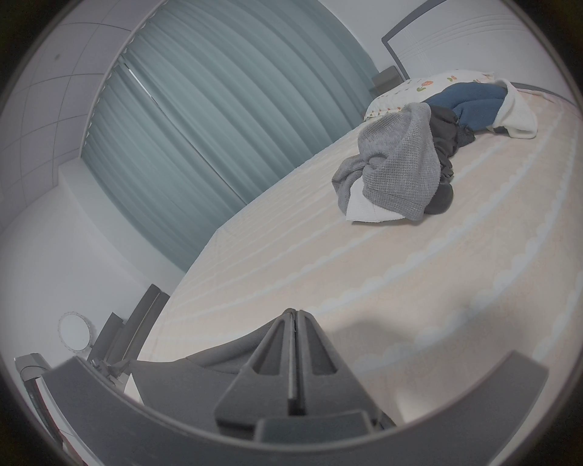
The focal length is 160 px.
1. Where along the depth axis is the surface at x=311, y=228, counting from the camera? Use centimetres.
About 34.1 cm.
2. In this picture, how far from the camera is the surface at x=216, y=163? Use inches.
About 54.3 in.
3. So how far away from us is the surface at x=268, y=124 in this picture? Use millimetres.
About 1196 mm.
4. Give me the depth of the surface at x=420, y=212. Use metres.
About 0.154 m.
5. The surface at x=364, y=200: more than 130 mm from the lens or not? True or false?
True.
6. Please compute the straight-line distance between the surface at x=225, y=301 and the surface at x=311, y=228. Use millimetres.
About 274 mm.
